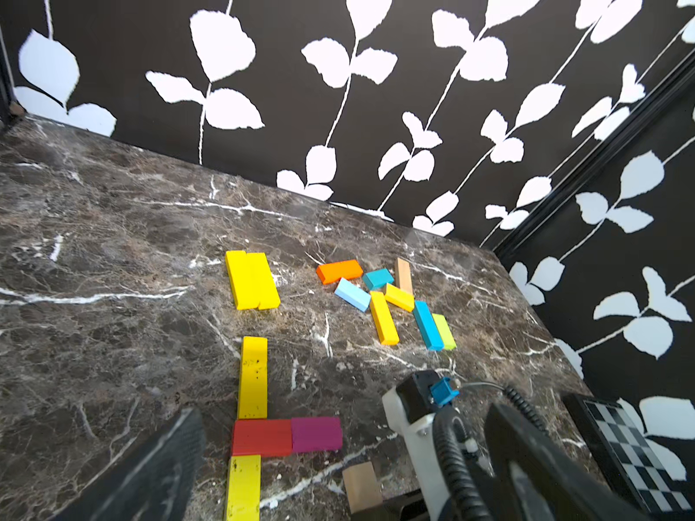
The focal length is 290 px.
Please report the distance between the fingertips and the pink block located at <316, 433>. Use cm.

approx. 27 cm

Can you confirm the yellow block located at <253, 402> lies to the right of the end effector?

no

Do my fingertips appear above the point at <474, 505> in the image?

yes

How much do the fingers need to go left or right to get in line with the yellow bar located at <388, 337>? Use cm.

8 cm right

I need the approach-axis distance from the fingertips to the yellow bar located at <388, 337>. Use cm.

approx. 30 cm

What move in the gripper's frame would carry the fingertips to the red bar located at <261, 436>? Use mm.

80 mm left / 205 mm down / 125 mm forward

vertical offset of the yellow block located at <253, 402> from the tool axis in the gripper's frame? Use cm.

19 cm down

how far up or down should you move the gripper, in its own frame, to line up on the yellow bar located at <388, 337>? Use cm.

24 cm down

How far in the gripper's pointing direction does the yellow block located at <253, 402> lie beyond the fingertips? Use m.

approx. 0.15 m

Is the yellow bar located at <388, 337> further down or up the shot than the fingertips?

up

